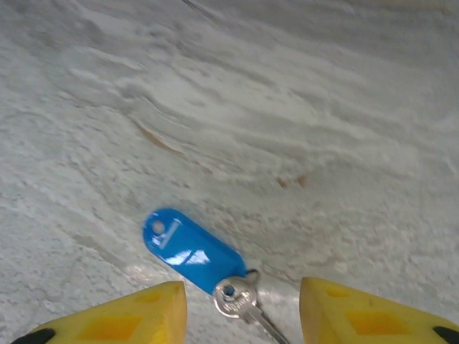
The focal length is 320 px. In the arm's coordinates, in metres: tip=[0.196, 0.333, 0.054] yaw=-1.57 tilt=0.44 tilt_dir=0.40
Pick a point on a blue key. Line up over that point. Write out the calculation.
Blue key: at (192, 250)
Where the gripper would land: (259, 257)
Gap right in the picture ~ -0.027 m
Gap up in the picture ~ 0.003 m
Picture right, in the arm's axes = (cos(yaw), sin(yaw)) = (cos(-1.57), sin(-1.57)) = (0.001, -1.000)
Picture up, in the arm's axes = (-sin(yaw), cos(yaw)) = (1.000, 0.001)
Move = gap right * picture right + gap up * picture up = -0.027 * (0.001, -1.000) + 0.003 * (1.000, 0.001) = (0.003, 0.027) m
Target = tip + move = (0.196, 0.333) + (0.003, 0.027) = (0.199, 0.360) m
Length of the move = sqrt(0.003**2 + 0.027**2) = 0.027 m
Lined up before the move (within 0.02 m)? 0.027 >= 0.02, so no
